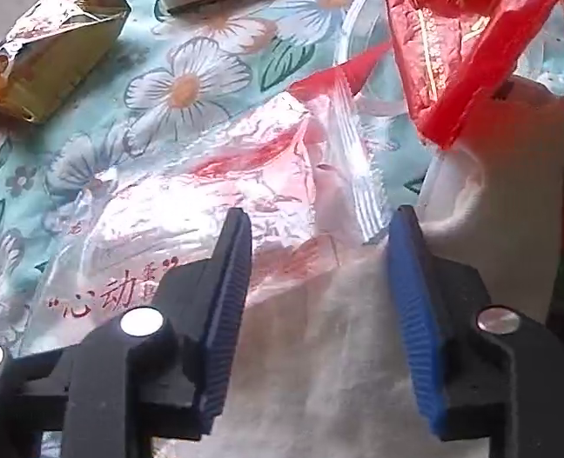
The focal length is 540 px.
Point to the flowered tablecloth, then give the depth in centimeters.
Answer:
(181, 95), 24.5 centimeters

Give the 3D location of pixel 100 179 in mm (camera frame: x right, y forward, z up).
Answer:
(-82, 234, 20)

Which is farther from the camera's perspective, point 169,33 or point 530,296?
point 169,33

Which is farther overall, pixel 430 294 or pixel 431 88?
pixel 431 88

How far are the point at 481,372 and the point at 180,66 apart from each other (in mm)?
224

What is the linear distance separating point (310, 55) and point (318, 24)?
0.023 metres

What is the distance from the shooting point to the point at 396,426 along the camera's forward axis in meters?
0.118

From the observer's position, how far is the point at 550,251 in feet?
0.393

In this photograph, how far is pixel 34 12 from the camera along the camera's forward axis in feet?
0.972

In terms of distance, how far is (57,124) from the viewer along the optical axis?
0.850 feet

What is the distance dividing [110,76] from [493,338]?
251 mm

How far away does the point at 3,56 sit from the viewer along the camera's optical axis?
26.9 cm

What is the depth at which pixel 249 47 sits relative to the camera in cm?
25.3

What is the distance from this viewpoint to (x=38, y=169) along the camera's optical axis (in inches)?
9.71

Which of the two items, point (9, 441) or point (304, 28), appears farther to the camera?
point (304, 28)

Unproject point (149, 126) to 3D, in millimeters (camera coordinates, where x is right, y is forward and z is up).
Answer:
(-62, 242, 46)

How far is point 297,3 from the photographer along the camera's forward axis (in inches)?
10.46

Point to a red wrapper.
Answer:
(459,25)
